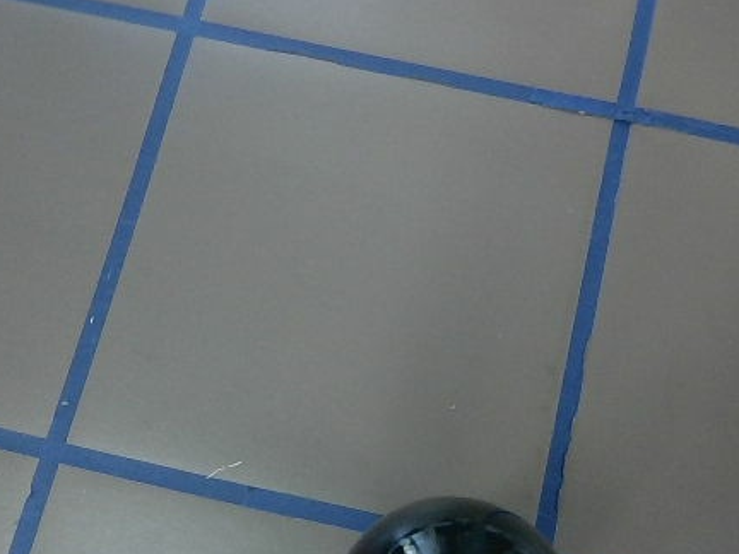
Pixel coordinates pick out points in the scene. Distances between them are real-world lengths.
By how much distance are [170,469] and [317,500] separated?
7.4 centimetres

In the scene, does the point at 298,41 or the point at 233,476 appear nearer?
the point at 233,476

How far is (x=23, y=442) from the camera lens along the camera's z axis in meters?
0.392

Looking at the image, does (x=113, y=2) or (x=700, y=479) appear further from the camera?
(x=113, y=2)

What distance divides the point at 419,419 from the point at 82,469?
16.7 cm

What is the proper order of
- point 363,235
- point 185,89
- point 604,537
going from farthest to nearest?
point 185,89
point 363,235
point 604,537

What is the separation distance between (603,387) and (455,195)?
124 millimetres

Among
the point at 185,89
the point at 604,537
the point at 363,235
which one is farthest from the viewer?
the point at 185,89

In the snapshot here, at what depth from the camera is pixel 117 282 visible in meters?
0.413

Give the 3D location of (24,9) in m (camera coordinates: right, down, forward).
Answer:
(-0.194, -0.150, 0.461)

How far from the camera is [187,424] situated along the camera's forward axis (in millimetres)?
391

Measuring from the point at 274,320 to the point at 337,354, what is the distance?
0.122 feet

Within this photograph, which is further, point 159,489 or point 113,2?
point 113,2

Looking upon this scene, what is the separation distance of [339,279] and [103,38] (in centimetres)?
19.3

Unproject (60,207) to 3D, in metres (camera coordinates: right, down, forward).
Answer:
(-0.163, -0.036, 0.426)

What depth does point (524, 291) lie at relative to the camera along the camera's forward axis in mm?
403

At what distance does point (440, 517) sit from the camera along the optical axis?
0.177m

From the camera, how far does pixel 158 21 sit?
45.5 centimetres

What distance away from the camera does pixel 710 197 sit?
1.357ft

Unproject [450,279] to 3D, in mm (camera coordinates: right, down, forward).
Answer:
(42, 1, 407)

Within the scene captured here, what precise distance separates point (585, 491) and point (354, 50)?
10.41 inches

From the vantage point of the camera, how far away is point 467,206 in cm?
41.8

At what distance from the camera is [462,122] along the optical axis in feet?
1.414
